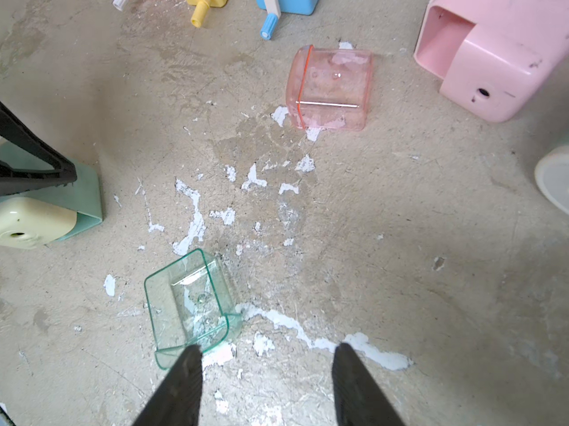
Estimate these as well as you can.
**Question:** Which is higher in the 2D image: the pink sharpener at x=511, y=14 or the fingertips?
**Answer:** The pink sharpener at x=511, y=14 is higher in the 2D image.

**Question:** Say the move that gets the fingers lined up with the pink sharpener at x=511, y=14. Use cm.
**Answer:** Move 14 cm to the right and 10 cm up.

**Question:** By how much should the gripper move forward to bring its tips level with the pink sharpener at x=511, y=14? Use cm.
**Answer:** It's 13 cm.

